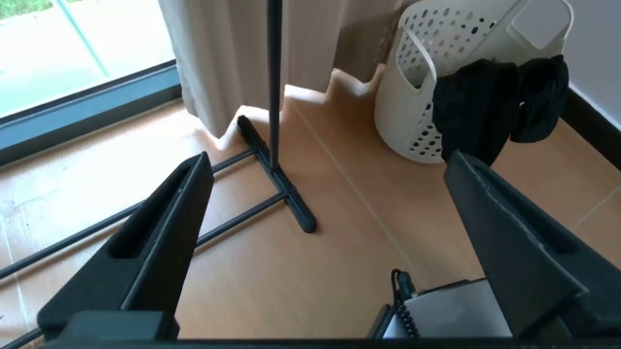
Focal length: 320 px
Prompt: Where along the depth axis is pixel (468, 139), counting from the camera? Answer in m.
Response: About 0.646 m.

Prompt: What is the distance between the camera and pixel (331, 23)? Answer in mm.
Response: It's about 830 mm away.

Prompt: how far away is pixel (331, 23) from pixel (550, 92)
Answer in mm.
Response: Roughly 555 mm.

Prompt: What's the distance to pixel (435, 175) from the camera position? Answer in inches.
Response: Depth: 39.0 in.

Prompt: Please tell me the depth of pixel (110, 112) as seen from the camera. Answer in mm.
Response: 924 mm from the camera.

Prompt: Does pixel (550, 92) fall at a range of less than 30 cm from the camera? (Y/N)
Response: N

